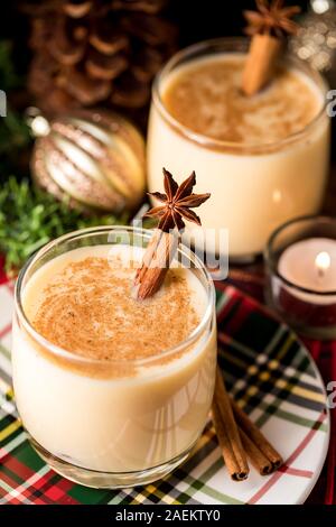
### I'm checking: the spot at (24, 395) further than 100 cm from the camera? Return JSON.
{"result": false}

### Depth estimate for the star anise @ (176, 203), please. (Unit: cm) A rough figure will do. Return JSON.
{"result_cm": 54}

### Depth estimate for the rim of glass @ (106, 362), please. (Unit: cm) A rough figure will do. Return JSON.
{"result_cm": 50}

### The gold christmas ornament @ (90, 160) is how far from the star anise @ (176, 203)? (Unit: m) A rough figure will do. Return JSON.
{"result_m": 0.16}

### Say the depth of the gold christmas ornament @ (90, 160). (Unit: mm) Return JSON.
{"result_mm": 690}

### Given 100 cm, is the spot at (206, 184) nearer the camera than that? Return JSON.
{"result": true}

